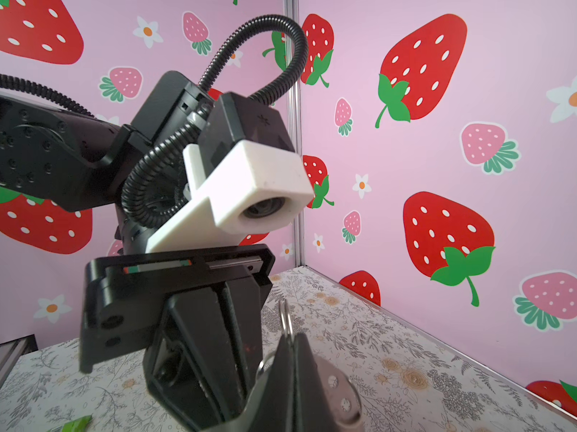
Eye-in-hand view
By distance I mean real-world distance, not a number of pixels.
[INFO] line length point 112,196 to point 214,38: 68.8 centimeters.
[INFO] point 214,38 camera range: 69.3 centimeters.
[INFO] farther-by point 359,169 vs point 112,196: 45.6 centimeters.
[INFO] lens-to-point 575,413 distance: 35.1 centimeters.
